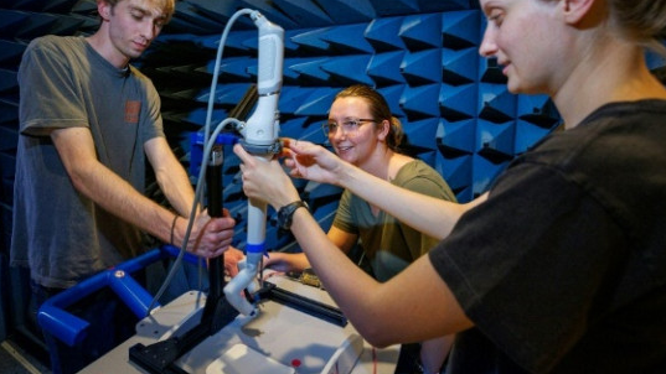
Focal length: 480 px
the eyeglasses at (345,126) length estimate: 15cm
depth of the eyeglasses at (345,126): 133cm
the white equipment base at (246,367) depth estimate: 78cm
